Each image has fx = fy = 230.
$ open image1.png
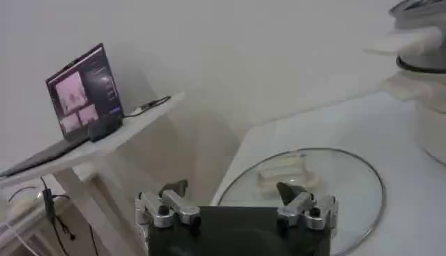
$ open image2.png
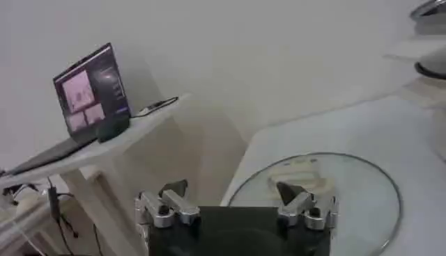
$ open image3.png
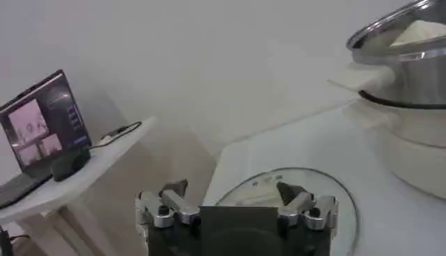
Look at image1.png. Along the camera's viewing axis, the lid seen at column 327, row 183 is 39.6 cm out.
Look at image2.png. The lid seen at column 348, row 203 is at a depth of 35.7 cm.
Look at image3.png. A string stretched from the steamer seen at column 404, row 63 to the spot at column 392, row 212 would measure 21.2 cm.
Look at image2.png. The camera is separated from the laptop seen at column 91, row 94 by 81.0 cm.
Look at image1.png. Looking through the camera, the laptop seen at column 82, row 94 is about 81.4 cm away.
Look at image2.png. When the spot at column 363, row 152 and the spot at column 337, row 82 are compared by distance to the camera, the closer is the spot at column 363, row 152.
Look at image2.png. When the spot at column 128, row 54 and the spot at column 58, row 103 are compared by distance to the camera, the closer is the spot at column 128, row 54.
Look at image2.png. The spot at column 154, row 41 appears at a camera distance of 81.0 cm.
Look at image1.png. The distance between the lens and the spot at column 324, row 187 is 39.0 cm.
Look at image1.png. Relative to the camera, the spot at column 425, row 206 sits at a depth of 28.6 cm.
